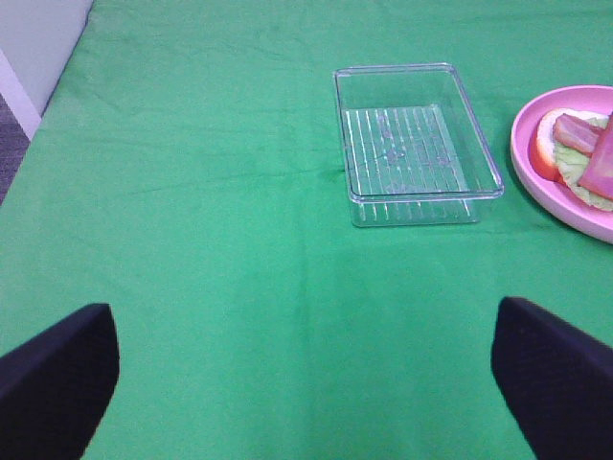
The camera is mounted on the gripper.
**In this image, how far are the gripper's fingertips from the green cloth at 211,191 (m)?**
~0.371 m

